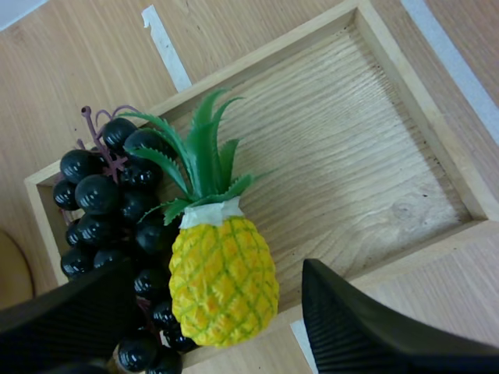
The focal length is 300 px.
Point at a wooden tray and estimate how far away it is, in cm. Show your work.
Position in the image: (375, 190)
Opposite edges: (264, 46), (390, 276)
Span in pixels = √((390 - 264)² + (276 - 46)²) = 262 px
True span ≈ 15.7 cm
Distance = focal length × true span / span in pixels = 300 × 15.7 / 262 = 18.0 cm
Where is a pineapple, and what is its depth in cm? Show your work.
Position in the image: (224, 286)
Opposite edges: (186, 139), (230, 345)
Span in pixels = √((230 - 186)² + (345 - 139)²) = 211 px
True span ≈ 10.2 cm
Distance = focal length × true span / span in pixels = 300 × 10.2 / 211 = 14.5 cm
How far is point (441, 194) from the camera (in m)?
0.179
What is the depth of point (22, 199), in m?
0.243
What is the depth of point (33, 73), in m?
0.252
